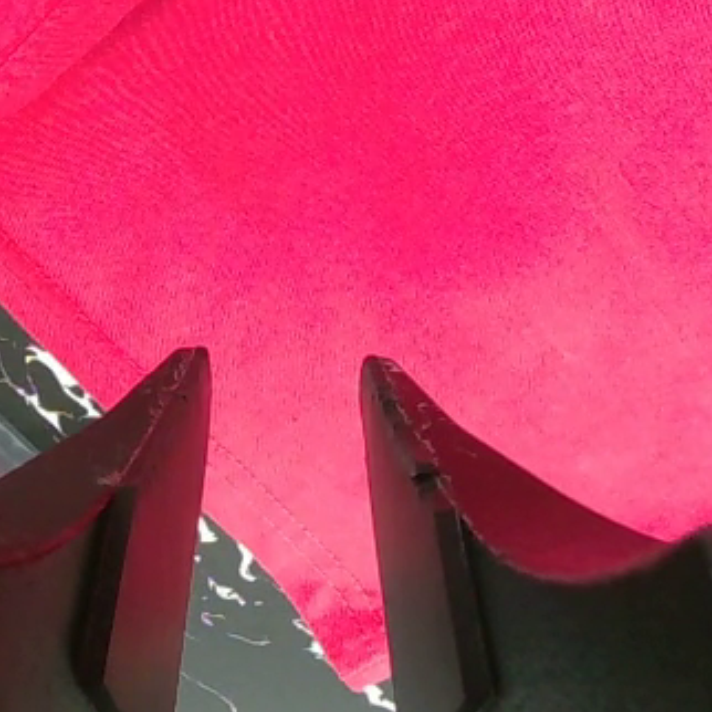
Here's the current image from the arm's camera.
Q1. So is the cloth at (545,67) left of the fingers, or right of them?
A1. Easy: right.

Q2. Along the gripper's pointing direction, how far is the fingertip plane from the cloth at (545,67)?
A2. Around 3.4 centimetres to go.

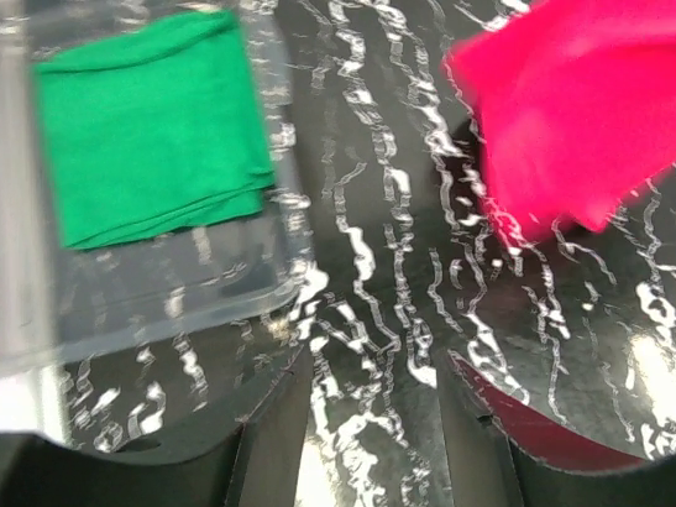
Q3. So is the cloth at (151,114) left of the fingers, or right of them?
A3. Easy: left.

Q4. Along the gripper's pointing direction, how far is the fingertip plane from the cloth at (151,114)?
A4. Around 35.2 centimetres to go.

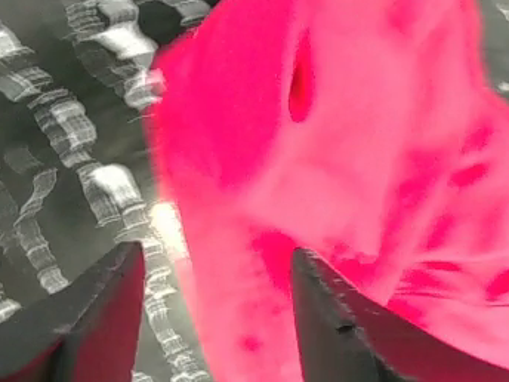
Q5. So is the cloth at (493,233) left of the fingers, or right of them?
A5. Easy: right.

Q6. Along the gripper's pointing direction, how far is the fingertip plane from the cloth at (493,233)?
A6. Around 9.1 centimetres to go.

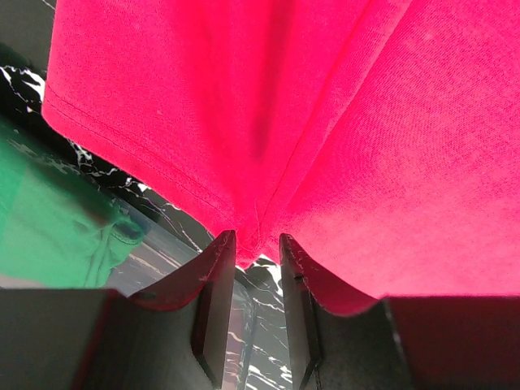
Q7. So is the cloth at (349,126) left of the fingers, or right of them?
A7. Easy: right.

Q8. Along the gripper's pointing direction, how far is the fingertip plane from the cloth at (349,126)?
A8. Around 2.8 centimetres to go.

